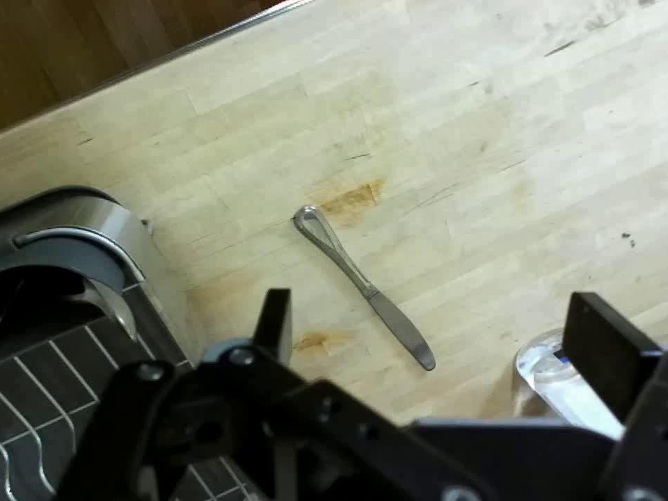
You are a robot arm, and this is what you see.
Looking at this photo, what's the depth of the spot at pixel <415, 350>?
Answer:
The spot at pixel <415, 350> has a depth from the camera of 56.6 cm.
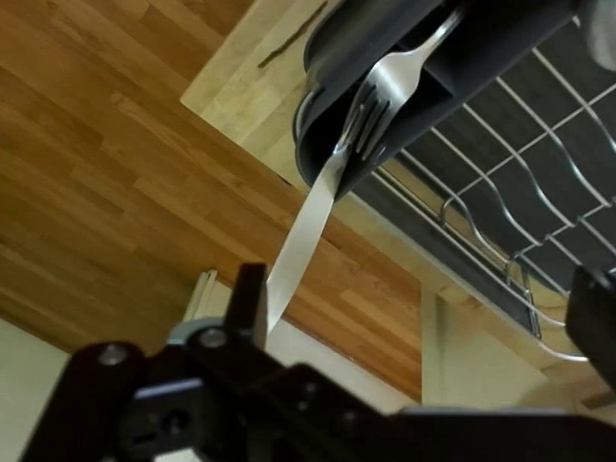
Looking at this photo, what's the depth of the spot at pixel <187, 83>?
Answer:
The spot at pixel <187, 83> has a depth from the camera of 158.7 cm.
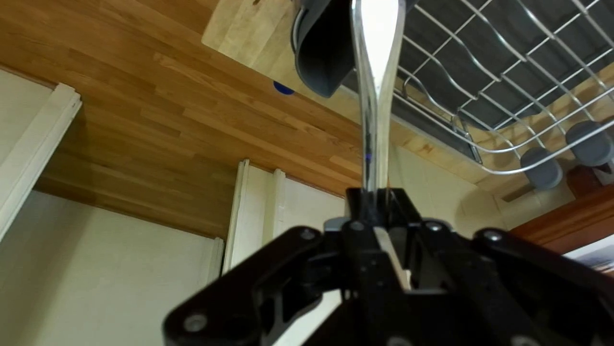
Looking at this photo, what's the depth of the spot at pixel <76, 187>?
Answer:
The spot at pixel <76, 187> has a depth from the camera of 222.9 cm.
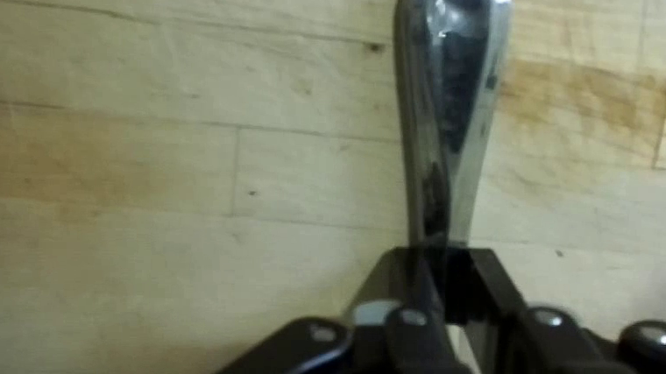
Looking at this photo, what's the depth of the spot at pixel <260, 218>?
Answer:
The spot at pixel <260, 218> has a depth from the camera of 16.7 cm.
